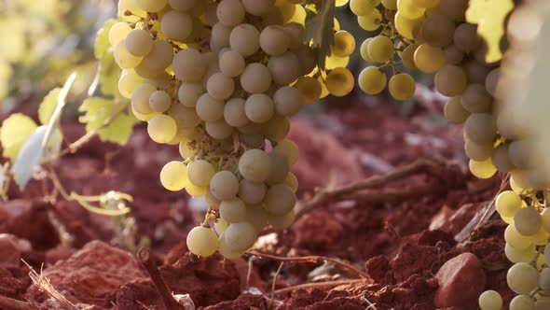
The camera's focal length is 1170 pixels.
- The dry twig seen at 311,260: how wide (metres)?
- Roughly 0.003 m.
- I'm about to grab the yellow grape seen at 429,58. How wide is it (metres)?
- Roughly 0.015 m.
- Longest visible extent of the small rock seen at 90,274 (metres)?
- Roughly 0.068 m.
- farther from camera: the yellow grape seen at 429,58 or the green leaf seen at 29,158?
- The green leaf.
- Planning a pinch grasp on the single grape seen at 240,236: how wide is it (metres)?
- Roughly 0.015 m.
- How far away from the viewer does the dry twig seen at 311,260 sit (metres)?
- Roughly 0.686 m.
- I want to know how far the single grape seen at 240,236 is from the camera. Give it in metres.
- Roughly 0.544 m.
